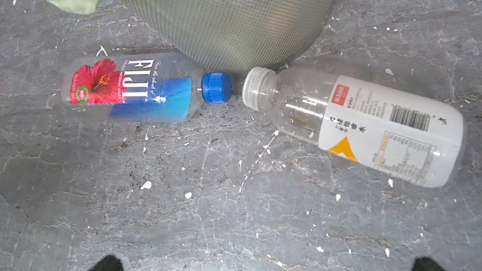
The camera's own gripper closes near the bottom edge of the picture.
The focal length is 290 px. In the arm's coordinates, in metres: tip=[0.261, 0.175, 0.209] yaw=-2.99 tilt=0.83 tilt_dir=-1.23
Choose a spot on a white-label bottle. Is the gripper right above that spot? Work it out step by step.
White-label bottle: at (398, 132)
Where the gripper would land: (316, 234)
Error right in the image ≈ 0.071 m
Error up in the image ≈ 0.071 m
Image right, in the arm's axes = (cos(yaw), sin(yaw)) = (cos(-2.99), sin(-2.99)) = (-0.989, -0.151)
Image up, in the arm's axes = (-sin(yaw), cos(yaw)) = (0.151, -0.989)
Move = error right × image right + error up × image up = 0.071 × (-0.989, -0.151) + 0.071 × (0.151, -0.989) = (-0.059, -0.081) m
New position = tip + move = (0.261, 0.175) + (-0.059, -0.081) = (0.202, 0.094) m
Length of the move = √((-0.059)² + (-0.081)²) = 0.100 m
Lined up (within 0.02 m)? 0.100 ≥ 0.02, so no
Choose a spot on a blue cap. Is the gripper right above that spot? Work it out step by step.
Blue cap: at (217, 91)
Where the gripper would land: (316, 234)
Error right in the image ≈ -0.088 m
Error up in the image ≈ 0.124 m
Image right, in the arm's axes = (cos(yaw), sin(yaw)) = (cos(-2.99), sin(-2.99)) = (-0.989, -0.151)
Image up, in the arm's axes = (-sin(yaw), cos(yaw)) = (0.151, -0.989)
Move = error right × image right + error up × image up = -0.088 × (-0.989, -0.151) + 0.124 × (0.151, -0.989) = (0.106, -0.109) m
New position = tip + move = (0.261, 0.175) + (0.106, -0.109) = (0.367, 0.066) m
Length of the move = √(0.106² + (-0.109)²) = 0.152 m
Lined up (within 0.02 m)? 0.152 ≥ 0.02, so no
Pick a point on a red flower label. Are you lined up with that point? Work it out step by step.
Red flower label: at (98, 82)
Where the gripper would land: (316, 234)
Error right in the image ≈ -0.206 m
Error up in the image ≈ 0.132 m
Image right, in the arm's axes = (cos(yaw), sin(yaw)) = (cos(-2.99), sin(-2.99)) = (-0.989, -0.151)
Image up, in the arm's axes = (-sin(yaw), cos(yaw)) = (0.151, -0.989)
Move = error right × image right + error up × image up = -0.206 × (-0.989, -0.151) + 0.132 × (0.151, -0.989) = (0.224, -0.099) m
New position = tip + move = (0.261, 0.175) + (0.224, -0.099) = (0.485, 0.076) m
Length of the move = √(0.224² + (-0.099)²) = 0.245 m
Lined up (within 0.02 m)? 0.245 ≥ 0.02, so no
